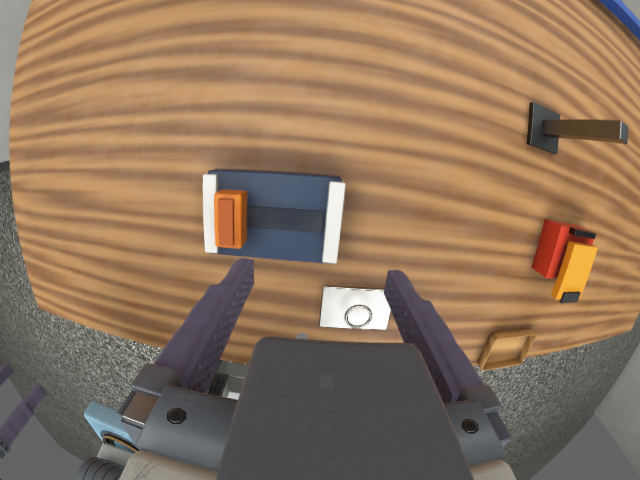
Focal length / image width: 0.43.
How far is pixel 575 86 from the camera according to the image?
31.4cm

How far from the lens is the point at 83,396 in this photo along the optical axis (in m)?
1.877

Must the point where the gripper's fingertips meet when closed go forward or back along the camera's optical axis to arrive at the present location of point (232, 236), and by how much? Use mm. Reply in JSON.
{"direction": "forward", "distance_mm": 164}

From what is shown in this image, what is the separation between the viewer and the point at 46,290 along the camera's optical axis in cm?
45.2

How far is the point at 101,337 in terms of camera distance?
156.1 centimetres

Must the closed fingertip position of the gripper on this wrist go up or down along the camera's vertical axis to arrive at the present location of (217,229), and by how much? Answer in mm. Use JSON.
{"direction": "up", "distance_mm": 36}

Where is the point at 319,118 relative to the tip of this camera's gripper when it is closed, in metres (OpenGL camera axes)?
(-0.001, 0.189, -0.189)

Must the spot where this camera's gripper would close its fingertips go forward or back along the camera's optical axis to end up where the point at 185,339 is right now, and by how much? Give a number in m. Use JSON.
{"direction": "back", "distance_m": 0.082}

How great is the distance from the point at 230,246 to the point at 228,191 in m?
0.070

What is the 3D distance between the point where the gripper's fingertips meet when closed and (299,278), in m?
0.270

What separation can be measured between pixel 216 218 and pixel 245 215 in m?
0.040

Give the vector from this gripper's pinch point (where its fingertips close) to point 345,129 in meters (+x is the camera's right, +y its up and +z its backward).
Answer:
(0.035, 0.175, -0.194)

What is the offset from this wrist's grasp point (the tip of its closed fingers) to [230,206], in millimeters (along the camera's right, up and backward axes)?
(-107, 63, -152)

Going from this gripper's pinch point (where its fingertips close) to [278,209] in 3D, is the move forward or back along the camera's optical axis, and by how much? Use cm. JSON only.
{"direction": "forward", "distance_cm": 19.1}

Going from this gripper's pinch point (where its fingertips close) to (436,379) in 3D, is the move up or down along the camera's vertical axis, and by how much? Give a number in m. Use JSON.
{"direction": "down", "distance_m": 0.027}

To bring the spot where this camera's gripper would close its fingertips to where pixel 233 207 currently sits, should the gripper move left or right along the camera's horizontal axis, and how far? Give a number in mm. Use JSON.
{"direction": "left", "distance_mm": 104}

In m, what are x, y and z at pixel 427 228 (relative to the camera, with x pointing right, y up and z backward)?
(0.166, 0.018, -0.407)

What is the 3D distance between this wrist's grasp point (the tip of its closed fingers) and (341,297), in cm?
27.8

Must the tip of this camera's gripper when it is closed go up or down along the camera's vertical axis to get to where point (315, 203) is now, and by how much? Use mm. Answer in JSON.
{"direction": "up", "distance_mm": 70}

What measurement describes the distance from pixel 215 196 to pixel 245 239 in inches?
2.90
